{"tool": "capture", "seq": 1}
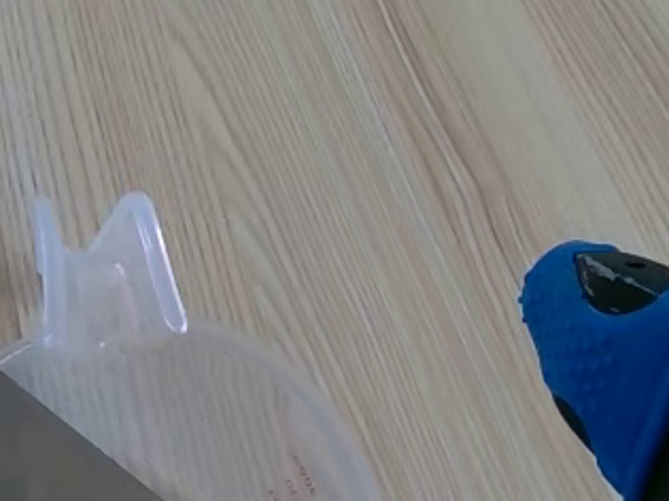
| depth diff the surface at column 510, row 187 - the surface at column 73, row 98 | 4.8 centimeters. |
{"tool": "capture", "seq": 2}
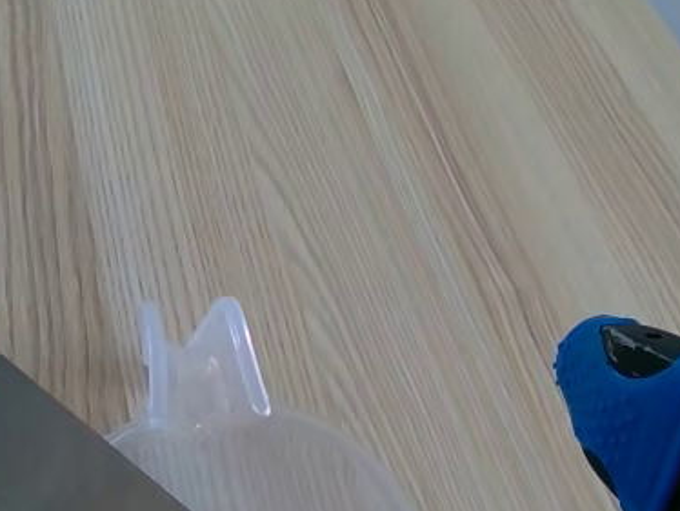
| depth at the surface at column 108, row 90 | 33.1 centimeters. |
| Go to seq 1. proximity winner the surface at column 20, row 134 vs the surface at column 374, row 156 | The surface at column 20, row 134. |
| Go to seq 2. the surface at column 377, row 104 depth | 37.3 centimeters. |
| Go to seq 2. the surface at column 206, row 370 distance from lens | 18.2 centimeters. |
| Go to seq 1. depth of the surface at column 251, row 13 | 33.4 centimeters. |
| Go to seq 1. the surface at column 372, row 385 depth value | 27.5 centimeters. |
